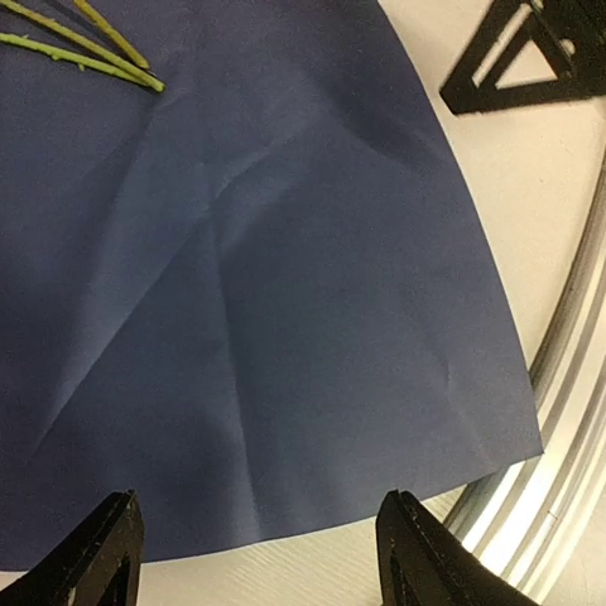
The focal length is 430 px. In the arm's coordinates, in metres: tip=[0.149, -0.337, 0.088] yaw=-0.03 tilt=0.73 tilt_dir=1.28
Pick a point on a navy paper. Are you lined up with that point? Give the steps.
Navy paper: pixel (213, 296)
Spot straight below the gripper: (221, 465)
Offset right in the image ≈ -0.005 m
Offset up in the image ≈ 0.075 m
Image right, in the arm's axes = (cos(yaw), sin(yaw)) = (cos(-0.03), sin(-0.03)) = (1.000, -0.030)
Image up, in the arm's axes = (-sin(yaw), cos(yaw)) = (0.030, 1.000)
Move = offset right × image right + offset up × image up = -0.005 × (1.000, -0.030) + 0.075 × (0.030, 1.000) = (-0.003, 0.075) m
Target = tip + move = (0.149, -0.337) + (-0.003, 0.075) = (0.146, -0.262) m
Distance to move = √((-0.003)² + 0.075²) = 0.075 m
Lined up (within 0.02 m)? 0.075 ≥ 0.02, so no
